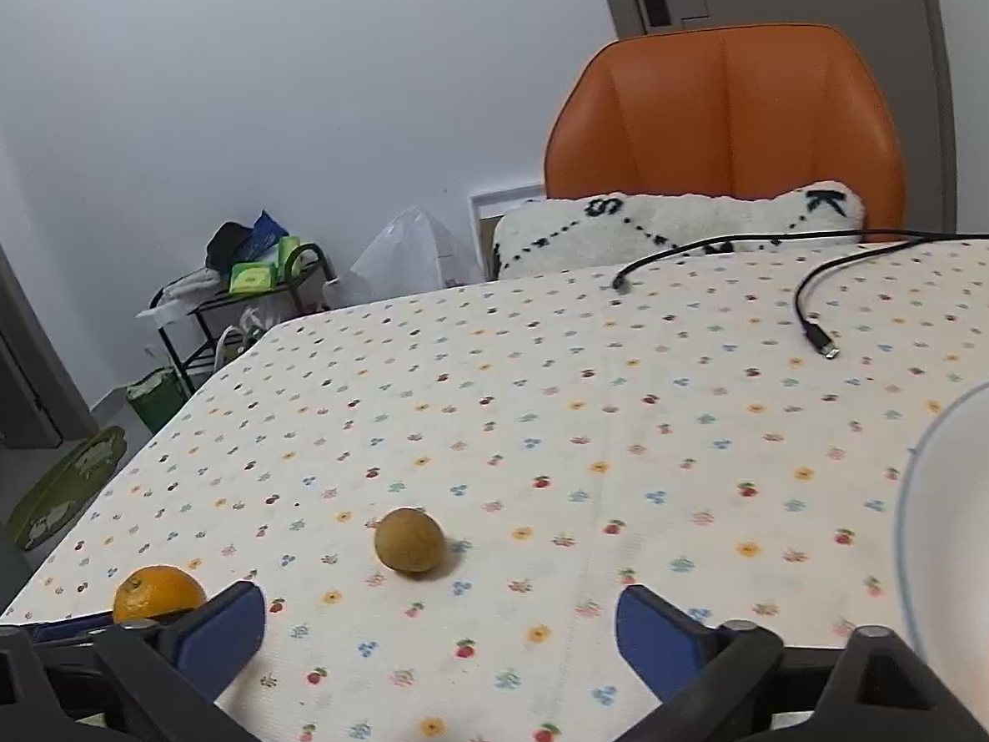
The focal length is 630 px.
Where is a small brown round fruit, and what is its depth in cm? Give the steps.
Location: (409, 543)
Opposite edges: (374, 541), (444, 541)
Size in the image = 444 − 374 = 70 px
Real size ≈ 2.7 cm
Distance from the camera = focal length × real size / size in the image = 630 × 2.7 / 70 = 24.3 cm
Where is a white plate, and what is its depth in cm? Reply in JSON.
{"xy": [964, 536], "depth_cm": 14.9}
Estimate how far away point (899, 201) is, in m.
0.49
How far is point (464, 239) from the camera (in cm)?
167.6
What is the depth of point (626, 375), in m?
0.32
